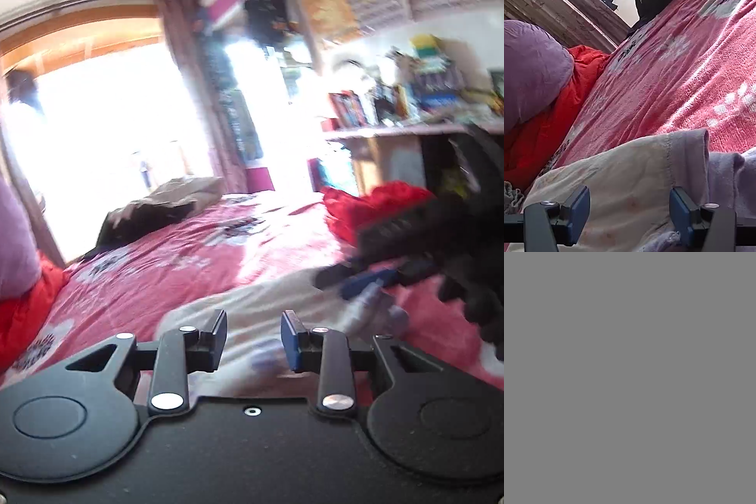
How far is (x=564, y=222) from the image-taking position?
0.319 ft

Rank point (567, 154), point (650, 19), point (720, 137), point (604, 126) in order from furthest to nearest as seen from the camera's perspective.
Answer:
point (650, 19)
point (567, 154)
point (604, 126)
point (720, 137)

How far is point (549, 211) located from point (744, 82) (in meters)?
0.24

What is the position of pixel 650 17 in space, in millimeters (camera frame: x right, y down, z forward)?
(77, -411, 1023)

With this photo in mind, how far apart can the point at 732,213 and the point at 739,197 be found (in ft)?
0.19

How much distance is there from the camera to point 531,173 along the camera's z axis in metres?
0.72

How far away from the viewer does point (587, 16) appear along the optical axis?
211.8 cm

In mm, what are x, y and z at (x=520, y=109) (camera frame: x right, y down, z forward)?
(-300, -45, 736)

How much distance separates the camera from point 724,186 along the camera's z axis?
142 millimetres

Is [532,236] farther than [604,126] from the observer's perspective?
No

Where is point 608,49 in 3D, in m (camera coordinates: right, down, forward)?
(-0.166, -0.596, 2.150)

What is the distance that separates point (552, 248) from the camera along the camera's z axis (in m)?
0.07

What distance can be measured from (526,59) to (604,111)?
348mm

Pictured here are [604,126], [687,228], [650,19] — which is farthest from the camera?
[650,19]

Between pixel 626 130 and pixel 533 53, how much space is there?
0.54 meters

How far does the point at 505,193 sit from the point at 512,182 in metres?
0.06

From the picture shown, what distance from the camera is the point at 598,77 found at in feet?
3.17

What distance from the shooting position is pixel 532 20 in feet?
6.97

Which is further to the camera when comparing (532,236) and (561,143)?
(561,143)

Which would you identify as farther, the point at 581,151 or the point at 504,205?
the point at 504,205

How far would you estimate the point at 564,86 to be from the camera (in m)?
0.87

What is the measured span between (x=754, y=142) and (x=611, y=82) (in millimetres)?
553

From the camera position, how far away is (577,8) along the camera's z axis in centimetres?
208.4
